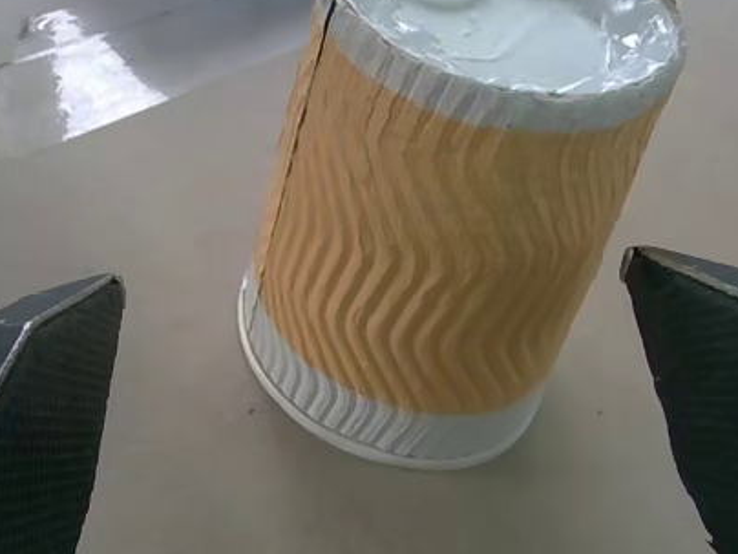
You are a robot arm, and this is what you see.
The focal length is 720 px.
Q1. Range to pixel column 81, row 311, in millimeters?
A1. About 84 millimeters.

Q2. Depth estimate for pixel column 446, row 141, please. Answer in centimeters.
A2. About 10.1 centimeters.

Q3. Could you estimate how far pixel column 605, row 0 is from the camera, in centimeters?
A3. About 11.2 centimeters.

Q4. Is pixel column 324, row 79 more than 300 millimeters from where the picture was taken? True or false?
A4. False.

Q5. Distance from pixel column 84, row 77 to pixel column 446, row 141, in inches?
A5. About 5.5 inches.

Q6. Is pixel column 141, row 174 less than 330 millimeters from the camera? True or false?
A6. True.

